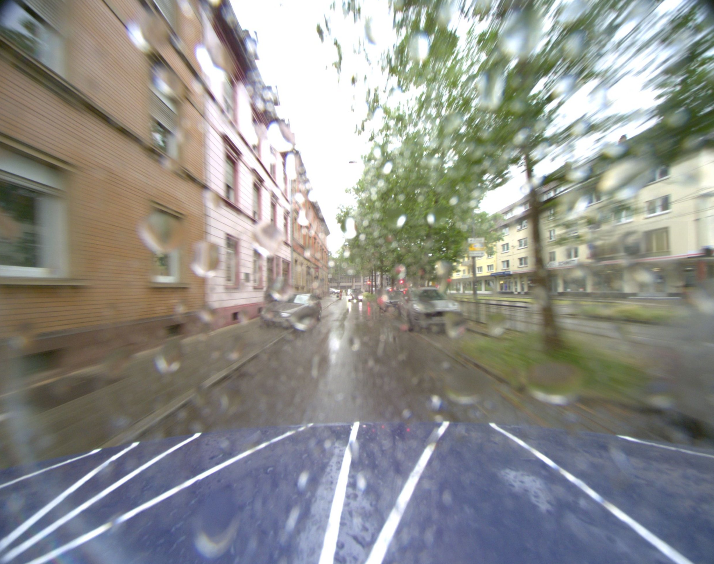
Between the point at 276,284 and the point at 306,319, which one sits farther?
the point at 276,284

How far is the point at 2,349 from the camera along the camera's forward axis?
3.55 m

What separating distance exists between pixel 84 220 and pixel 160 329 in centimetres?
273

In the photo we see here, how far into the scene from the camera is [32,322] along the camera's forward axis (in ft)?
12.8

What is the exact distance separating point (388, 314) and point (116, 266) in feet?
45.6

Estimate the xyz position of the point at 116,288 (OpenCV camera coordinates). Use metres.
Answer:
(-4.83, 0.14, 5.31)

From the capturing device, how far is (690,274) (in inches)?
938

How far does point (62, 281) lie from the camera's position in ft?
14.3

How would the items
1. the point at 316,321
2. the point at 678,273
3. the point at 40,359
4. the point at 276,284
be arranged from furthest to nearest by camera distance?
the point at 678,273 → the point at 276,284 → the point at 316,321 → the point at 40,359

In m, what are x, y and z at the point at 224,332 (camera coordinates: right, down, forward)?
(-4.63, 1.77, 9.15)

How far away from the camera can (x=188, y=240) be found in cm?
770

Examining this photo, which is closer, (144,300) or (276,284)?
(144,300)

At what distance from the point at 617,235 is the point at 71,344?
36.7 meters

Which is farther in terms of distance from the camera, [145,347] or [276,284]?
[276,284]

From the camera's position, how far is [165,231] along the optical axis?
7.03 metres

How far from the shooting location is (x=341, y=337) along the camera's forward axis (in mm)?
8951

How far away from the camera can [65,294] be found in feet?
14.1

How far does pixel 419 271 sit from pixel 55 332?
1137 cm

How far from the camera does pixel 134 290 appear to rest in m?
5.73

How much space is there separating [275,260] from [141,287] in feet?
34.1

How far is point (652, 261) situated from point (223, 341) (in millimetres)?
32505

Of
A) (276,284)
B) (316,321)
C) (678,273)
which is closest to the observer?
(316,321)

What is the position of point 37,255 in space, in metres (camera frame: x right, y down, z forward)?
(-5.25, -0.42, 4.36)
